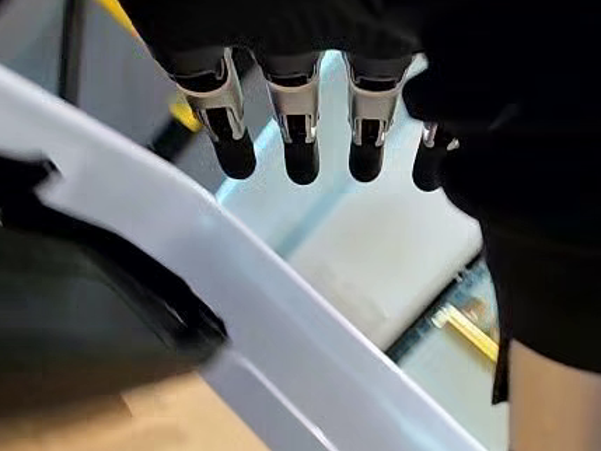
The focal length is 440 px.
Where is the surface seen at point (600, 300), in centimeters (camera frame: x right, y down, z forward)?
(4.5, 1.1, 6.3)

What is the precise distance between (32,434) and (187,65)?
136 millimetres

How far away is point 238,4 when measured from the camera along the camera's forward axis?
83mm

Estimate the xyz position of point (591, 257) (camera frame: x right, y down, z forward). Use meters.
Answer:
(0.041, 0.004, 0.060)

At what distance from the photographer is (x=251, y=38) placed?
0.092m

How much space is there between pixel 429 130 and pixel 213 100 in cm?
7.7

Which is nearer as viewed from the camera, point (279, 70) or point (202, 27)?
point (202, 27)

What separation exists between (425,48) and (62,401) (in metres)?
0.196

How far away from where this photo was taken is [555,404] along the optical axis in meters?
0.074

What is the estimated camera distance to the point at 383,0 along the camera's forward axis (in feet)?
0.225

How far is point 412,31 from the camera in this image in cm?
6.9

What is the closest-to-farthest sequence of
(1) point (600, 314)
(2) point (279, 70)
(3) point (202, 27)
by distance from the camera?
(1) point (600, 314), (3) point (202, 27), (2) point (279, 70)

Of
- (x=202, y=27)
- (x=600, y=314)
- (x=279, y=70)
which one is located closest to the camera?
(x=600, y=314)

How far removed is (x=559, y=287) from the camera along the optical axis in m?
0.066

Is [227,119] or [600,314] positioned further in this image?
[227,119]

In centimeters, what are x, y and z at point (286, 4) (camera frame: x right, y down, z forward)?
(-0.2, -3.6, 8.0)

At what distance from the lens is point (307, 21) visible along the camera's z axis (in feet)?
0.270

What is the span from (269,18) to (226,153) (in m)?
0.108

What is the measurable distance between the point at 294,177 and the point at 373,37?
140 millimetres

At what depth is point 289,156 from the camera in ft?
0.670

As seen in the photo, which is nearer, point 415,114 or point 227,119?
point 415,114

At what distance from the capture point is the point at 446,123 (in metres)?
0.070
